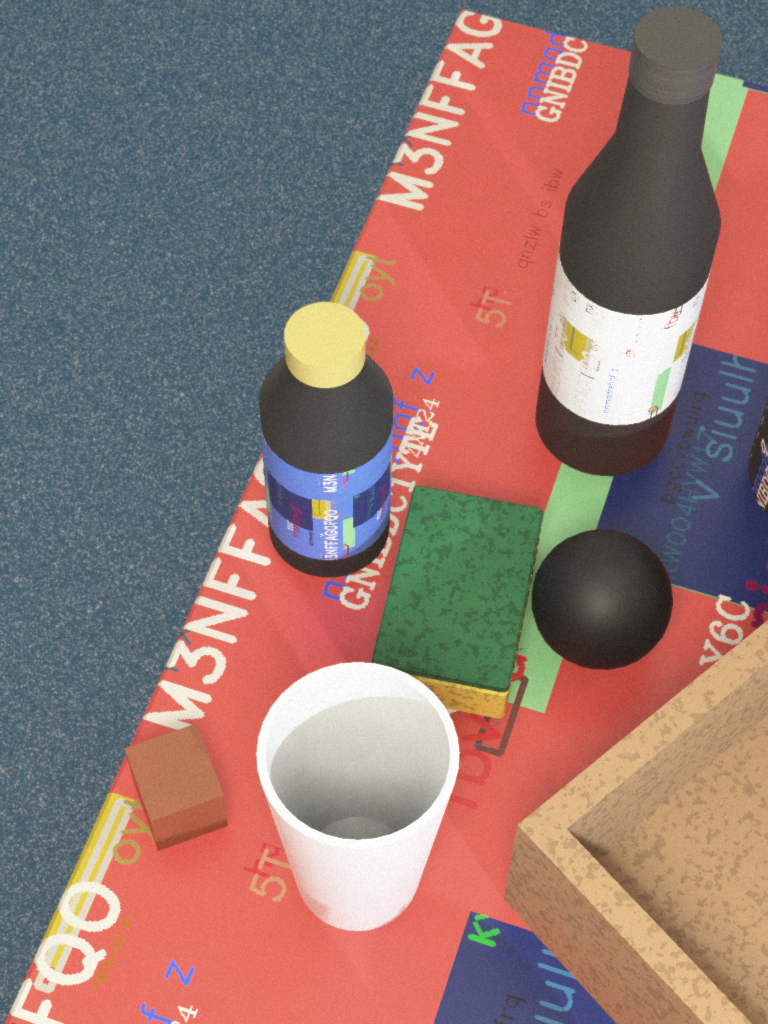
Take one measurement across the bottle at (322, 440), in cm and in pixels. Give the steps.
Physical size ≈ 5.1 cm
Edges: (262, 440), (392, 440)
Size in pixels = 392 - 262 = 130 px
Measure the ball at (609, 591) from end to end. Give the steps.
Physical size ≈ 5.6 cm
Edges: (552, 649), (651, 550)
Size in pixels = sqrt((651 - 552)^2 + (649 - 550)^2) = 140 px
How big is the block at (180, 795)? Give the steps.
Physical size ≈ 4.3 cm
Edges: (159, 736), (195, 837)
Size in pixels = sqrt((195 - 159)^2 + (837 - 736)^2) = 107 px
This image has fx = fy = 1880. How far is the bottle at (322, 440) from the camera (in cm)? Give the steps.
Distance = focal length * physical size / size in pixels = 1880 * 5.1 / 130 = 73.8 cm
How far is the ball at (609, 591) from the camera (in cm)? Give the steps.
Distance = focal length * physical size / size in pixels = 1880 * 5.6 / 140 = 75.2 cm
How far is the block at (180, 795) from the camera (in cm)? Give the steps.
Distance = focal length * physical size / size in pixels = 1880 * 4.3 / 107 = 75.6 cm
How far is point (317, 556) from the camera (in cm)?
78.0
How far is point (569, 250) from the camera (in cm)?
72.3
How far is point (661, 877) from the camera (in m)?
0.724
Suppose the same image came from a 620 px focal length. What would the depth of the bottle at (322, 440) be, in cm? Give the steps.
Distance = focal length * physical size / size in pixels = 620 * 5.1 / 130 = 24.3 cm
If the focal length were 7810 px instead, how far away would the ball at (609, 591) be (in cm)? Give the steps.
Distance = focal length * physical size / size in pixels = 7810 * 5.6 / 140 = 312.4 cm
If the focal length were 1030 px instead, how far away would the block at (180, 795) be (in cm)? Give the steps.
Distance = focal length * physical size / size in pixels = 1030 * 4.3 / 107 = 41.4 cm
